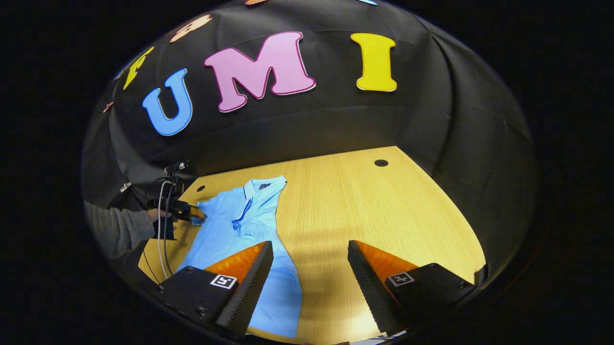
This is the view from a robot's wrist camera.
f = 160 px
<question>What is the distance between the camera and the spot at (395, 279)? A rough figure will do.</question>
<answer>0.06 m.</answer>
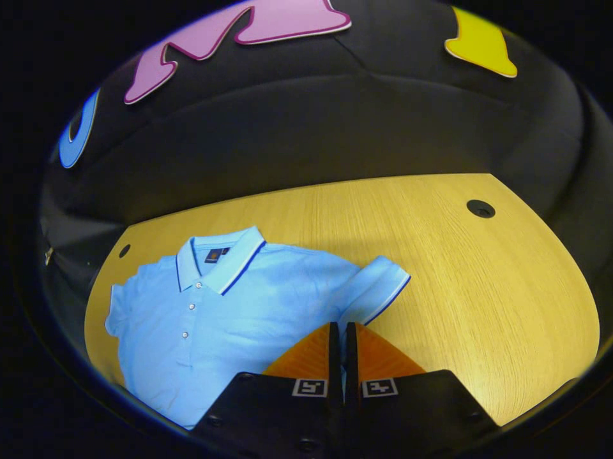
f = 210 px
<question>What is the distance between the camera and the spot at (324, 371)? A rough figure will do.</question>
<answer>0.08 m.</answer>
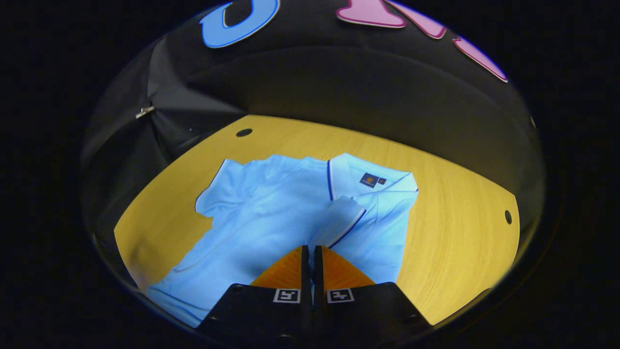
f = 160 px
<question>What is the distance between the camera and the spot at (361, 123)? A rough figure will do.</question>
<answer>0.37 m.</answer>
